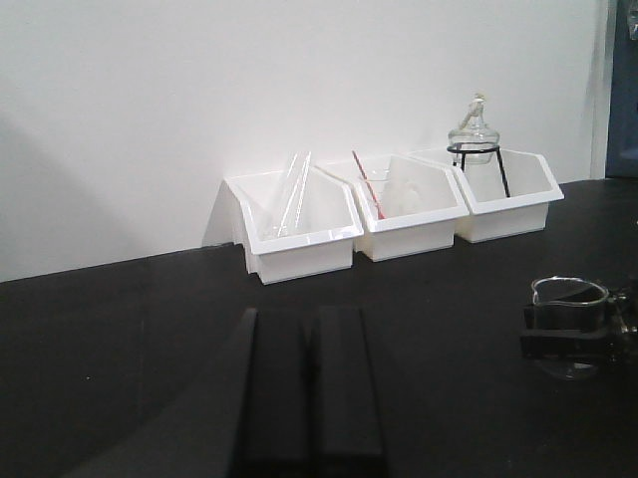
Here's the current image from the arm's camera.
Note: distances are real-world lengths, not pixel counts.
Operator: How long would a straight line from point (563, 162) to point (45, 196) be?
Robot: Close to 95.1 cm.
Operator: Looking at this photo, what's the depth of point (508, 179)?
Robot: 81.1 cm or so.
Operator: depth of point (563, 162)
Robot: Approximately 100.5 cm.
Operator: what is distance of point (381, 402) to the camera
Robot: Somewhere near 8.1 cm.
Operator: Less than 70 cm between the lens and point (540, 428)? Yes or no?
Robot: Yes
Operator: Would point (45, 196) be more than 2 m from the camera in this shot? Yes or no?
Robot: No
